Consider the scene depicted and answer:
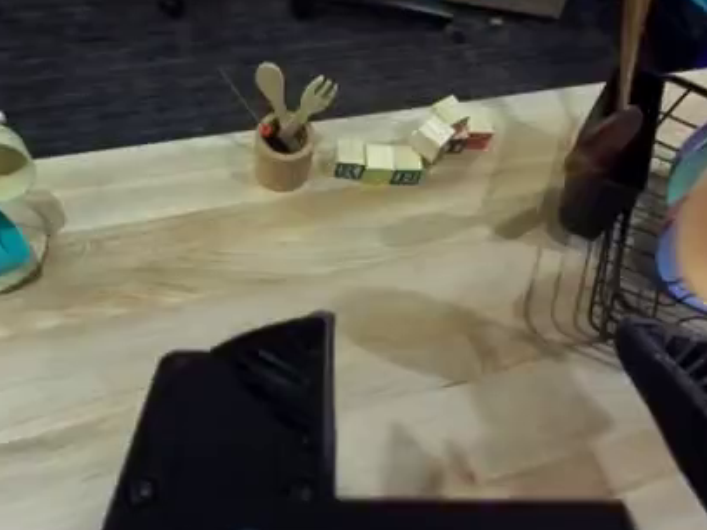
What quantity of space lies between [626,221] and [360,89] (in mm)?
1365

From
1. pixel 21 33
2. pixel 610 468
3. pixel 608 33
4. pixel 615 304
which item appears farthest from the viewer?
pixel 608 33

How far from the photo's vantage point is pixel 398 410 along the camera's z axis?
23.03 inches

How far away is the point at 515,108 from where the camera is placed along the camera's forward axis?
0.772 meters

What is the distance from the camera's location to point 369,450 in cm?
56.4

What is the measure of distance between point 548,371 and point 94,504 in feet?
1.416

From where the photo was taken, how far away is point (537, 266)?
26.80 inches

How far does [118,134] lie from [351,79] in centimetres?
68.5

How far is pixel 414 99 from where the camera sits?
1.889m

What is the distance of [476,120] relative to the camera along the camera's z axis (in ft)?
2.333

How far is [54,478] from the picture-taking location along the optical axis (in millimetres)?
507

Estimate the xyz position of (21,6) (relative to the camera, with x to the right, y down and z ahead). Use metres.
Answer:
(-0.945, -0.736, 1.788)

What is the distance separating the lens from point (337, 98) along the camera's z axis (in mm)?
1843

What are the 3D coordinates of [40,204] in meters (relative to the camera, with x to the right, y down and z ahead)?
(-0.303, -0.059, 0.606)

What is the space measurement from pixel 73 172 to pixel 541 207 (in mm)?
498

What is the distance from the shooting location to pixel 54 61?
1.724m

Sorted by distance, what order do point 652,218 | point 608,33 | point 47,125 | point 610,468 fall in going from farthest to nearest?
point 608,33
point 47,125
point 652,218
point 610,468

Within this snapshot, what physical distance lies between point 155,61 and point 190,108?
18.7 cm

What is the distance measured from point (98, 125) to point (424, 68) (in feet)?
3.170

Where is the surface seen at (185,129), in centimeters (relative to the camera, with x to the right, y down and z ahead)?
(-45.7, -36.7, 170.8)

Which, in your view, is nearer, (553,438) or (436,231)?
(553,438)

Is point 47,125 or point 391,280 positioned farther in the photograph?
point 47,125

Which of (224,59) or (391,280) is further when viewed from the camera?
(224,59)
